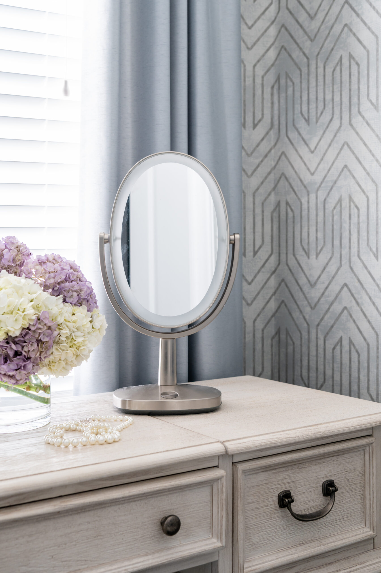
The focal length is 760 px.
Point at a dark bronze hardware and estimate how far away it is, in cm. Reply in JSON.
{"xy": [313, 514], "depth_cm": 108.7}
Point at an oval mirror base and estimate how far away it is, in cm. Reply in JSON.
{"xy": [167, 399], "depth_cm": 118.2}
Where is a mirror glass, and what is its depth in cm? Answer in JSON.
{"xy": [168, 239], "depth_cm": 124.7}
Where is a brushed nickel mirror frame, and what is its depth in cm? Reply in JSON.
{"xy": [168, 337], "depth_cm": 123.7}
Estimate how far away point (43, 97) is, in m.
1.393
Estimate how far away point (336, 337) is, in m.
1.544
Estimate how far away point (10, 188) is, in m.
1.370
